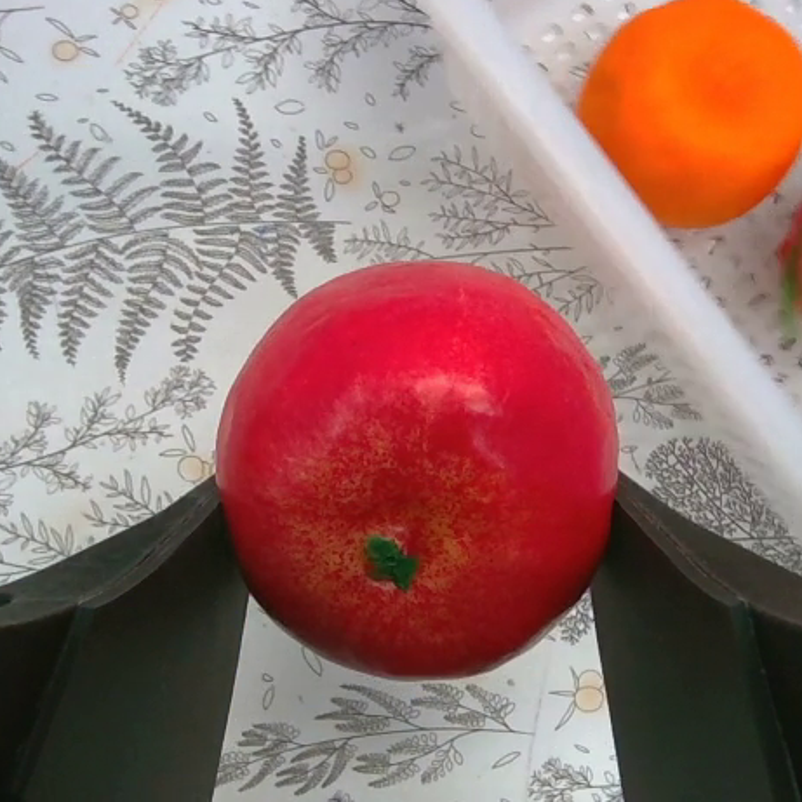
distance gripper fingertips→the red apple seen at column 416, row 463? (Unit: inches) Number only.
1.9
